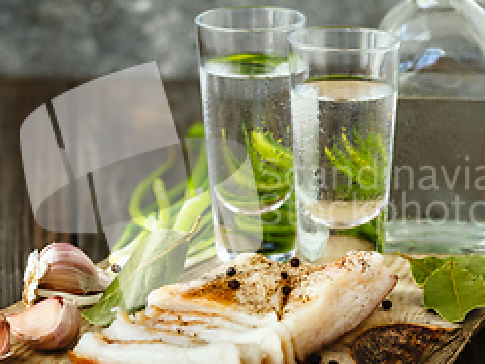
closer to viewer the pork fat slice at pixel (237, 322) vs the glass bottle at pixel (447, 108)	pork fat slice
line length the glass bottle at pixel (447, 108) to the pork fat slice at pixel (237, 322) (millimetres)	154
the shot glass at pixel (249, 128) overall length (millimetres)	99
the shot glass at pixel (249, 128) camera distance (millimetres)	597
